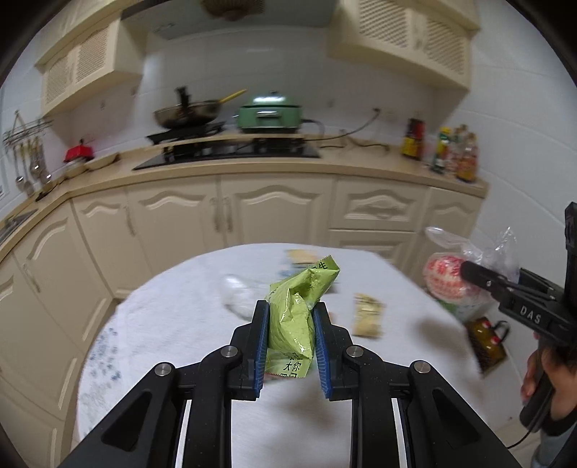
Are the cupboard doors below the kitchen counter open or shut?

They are shut

Work out how far the worktop at pixel column 180, row 324 is from the point at column 170, row 182.

Approx. 57.8 centimeters

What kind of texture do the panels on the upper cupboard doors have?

A woven, lattice-like texture

i need the depth for the point at column 170, row 182

Approx. 70.2 centimeters

Which is closer to where the photo was taken from, the worktop at pixel column 180, row 324 or the point at column 309, row 411?

The point at column 309, row 411

Next, the distance between the point at column 429, row 312 and the point at column 166, row 408.

Approx. 39.1 centimeters

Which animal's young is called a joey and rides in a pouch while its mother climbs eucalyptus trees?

It is the koala.

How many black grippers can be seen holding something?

Two black grippers are holding something.

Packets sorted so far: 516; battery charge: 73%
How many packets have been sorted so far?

516 packets

